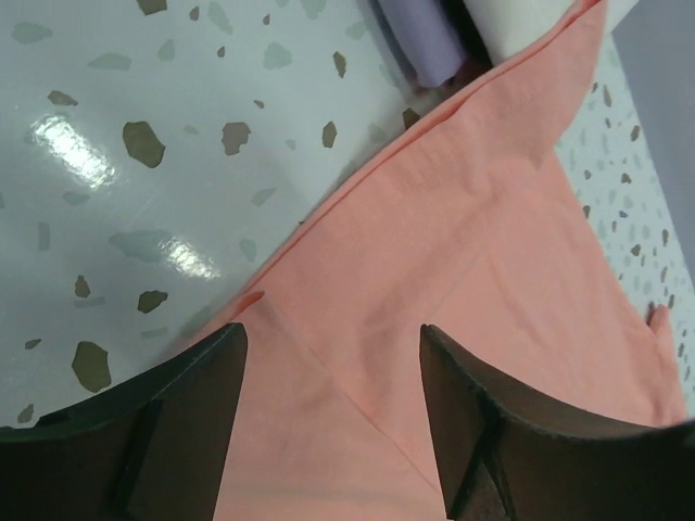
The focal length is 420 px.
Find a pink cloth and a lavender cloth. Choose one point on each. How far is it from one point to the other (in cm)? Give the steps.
Pink cloth: at (459, 232), depth ≈ 25.9 cm
Lavender cloth: at (428, 40), depth ≈ 21.8 cm
Offset in the image plane ≈ 10.0 cm
Depth offset = 25.9 - 21.8 = 4.1 cm
Distance = √(offset in the image plane² + depth offset²) = √(10.0² + 4.1²) = 10.8 cm
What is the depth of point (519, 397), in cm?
8.3
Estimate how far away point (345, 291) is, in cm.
22.8
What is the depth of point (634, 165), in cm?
40.9
